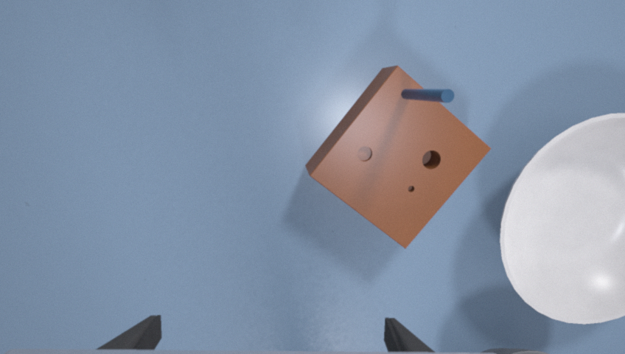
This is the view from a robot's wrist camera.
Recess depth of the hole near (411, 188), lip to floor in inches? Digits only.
0.2
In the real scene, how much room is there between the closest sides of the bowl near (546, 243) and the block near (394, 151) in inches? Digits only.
1.0
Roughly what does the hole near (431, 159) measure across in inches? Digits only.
0.5
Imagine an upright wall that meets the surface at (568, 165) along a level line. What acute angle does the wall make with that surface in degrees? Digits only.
88
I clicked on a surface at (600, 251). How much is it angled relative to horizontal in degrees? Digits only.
32
